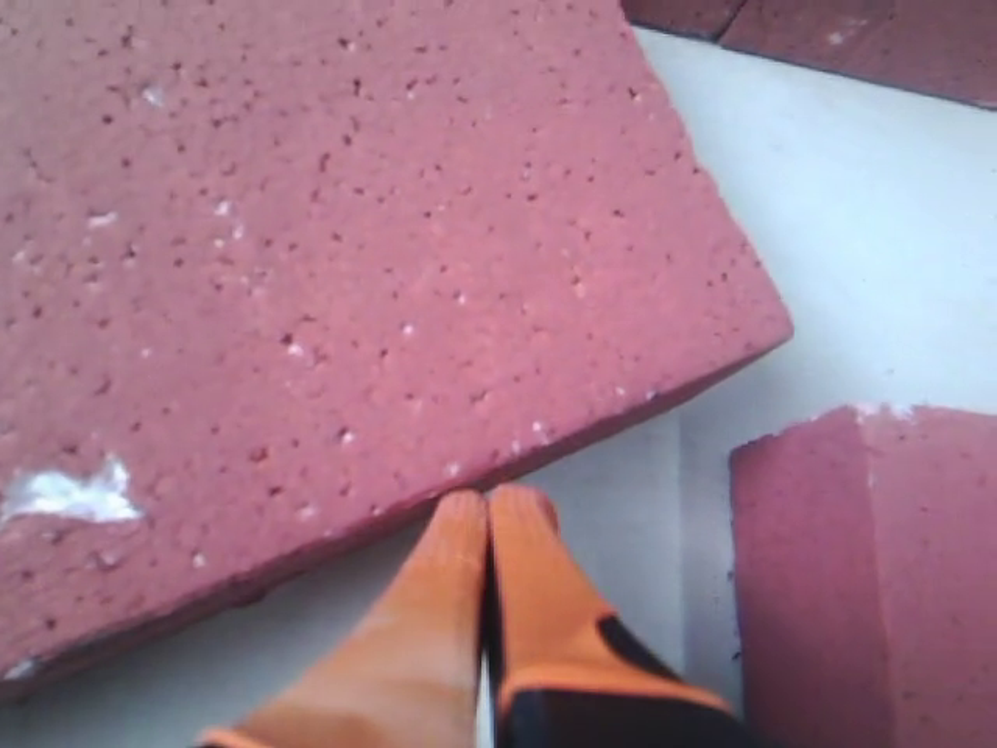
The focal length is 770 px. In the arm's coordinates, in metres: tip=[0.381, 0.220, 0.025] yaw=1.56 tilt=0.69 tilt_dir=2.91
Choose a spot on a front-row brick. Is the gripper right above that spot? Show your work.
Front-row brick: pixel (873, 578)
Where the gripper would land: (492, 546)
Offset right in the image ≈ 0.064 m
Offset up in the image ≈ -0.003 m
Image right, in the arm's axes = (cos(yaw), sin(yaw)) = (cos(1.56), sin(1.56)) = (0.011, 1.000)
Image up, in the arm's axes = (-sin(yaw), cos(yaw)) = (-1.000, 0.011)
Move = offset right · image right + offset up · image up = 0.064 · (0.011, 1.000) + (-0.003) · (-1.000, 0.011) = (0.004, 0.064) m
New position = tip + move = (0.381, 0.220) + (0.004, 0.064) = (0.385, 0.284) m
Length of the move = √(0.004² + 0.064²) = 0.064 m
Lined up (within 0.02 m)? 0.064 ≥ 0.02, so no
